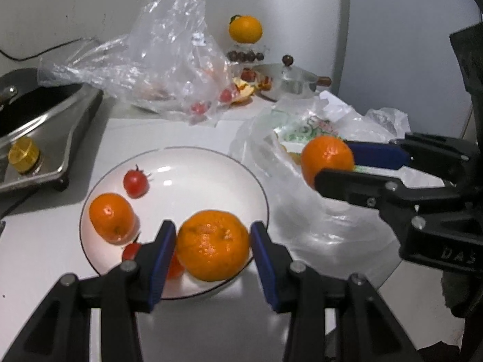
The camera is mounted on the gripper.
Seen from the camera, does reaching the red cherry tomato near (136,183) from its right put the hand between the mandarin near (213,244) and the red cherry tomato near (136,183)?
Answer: yes
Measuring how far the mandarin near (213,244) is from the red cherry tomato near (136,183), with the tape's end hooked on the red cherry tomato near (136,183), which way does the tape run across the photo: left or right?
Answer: right
